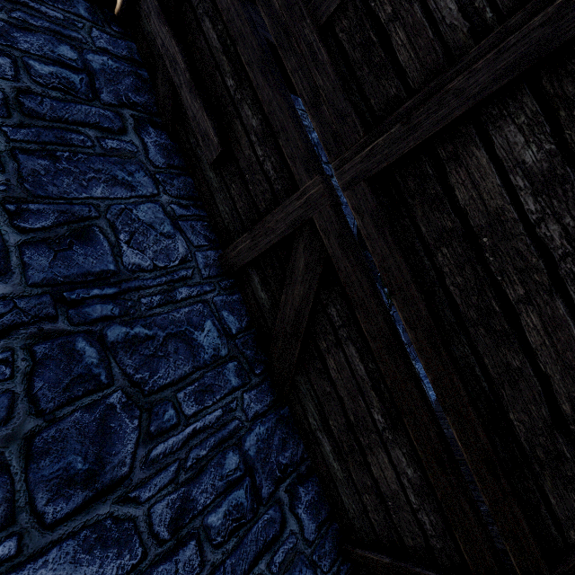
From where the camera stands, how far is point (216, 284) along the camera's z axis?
271 cm

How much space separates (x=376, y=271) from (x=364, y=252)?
23.6 inches

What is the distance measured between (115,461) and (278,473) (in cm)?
132

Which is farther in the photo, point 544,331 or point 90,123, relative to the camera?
point 90,123

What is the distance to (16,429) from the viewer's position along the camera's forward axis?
60.1 inches

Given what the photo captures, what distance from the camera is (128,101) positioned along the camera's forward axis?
8.99 feet

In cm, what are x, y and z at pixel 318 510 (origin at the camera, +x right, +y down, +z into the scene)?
(28, 202, 260)

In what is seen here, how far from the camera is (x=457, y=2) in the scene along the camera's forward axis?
1331 millimetres

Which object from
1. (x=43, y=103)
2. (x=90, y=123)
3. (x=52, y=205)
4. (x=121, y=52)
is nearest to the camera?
(x=52, y=205)

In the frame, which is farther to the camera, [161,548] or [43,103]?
[43,103]

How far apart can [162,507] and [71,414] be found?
82cm

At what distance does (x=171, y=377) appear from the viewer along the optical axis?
2143 mm

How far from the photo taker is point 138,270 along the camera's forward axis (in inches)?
88.7

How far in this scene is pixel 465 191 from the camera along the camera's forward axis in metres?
1.50

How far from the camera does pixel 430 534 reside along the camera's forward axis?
2080 millimetres

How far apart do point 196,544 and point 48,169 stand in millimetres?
2777

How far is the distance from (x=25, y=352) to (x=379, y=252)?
2.16 metres

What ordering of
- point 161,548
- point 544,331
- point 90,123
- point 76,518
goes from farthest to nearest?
point 90,123, point 161,548, point 76,518, point 544,331

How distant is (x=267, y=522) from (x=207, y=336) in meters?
1.53

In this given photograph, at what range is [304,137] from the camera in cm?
200

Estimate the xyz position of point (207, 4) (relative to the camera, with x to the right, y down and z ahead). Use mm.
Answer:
(-650, -2282, 2322)

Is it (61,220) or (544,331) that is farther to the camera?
(61,220)

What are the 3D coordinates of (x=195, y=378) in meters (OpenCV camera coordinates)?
(-0.72, 0.72, 2.26)
